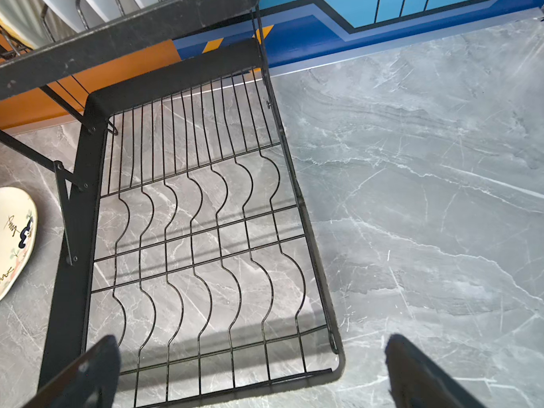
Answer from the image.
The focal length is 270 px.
### Which is nearer to us in this shot, the surface at <56, 320> or the surface at <394, 158>? Use a full sentence.
Out of the surface at <56, 320> and the surface at <394, 158>, closest to the camera is the surface at <56, 320>.

### Depth estimate for the surface at <523, 183>, please. Use a full sentence.
Relative to the camera, the surface at <523, 183> sits at a depth of 32.9 cm.

### Quick one: the surface at <487, 275> nearer the lens than the surface at <357, 35>?
Yes

### What's the distance between the surface at <56, 337> and the surface at <487, 275>? Use a full sentence.
A string stretched from the surface at <56, 337> to the surface at <487, 275> would measure 45.5 cm.

### Guess how far the surface at <286, 369> is from the lens. Use a full sentence.
In camera coordinates, the surface at <286, 369> has a depth of 28.7 cm.

### Let me know the depth of the surface at <56, 337>. Use a full sentence.
The distance between the camera and the surface at <56, 337> comes out to 27.0 cm.

### The surface at <286, 369> and the surface at <394, 158>: distance? Use a full sentence.
Measured in 3D, the distance from the surface at <286, 369> to the surface at <394, 158> is 27.1 cm.

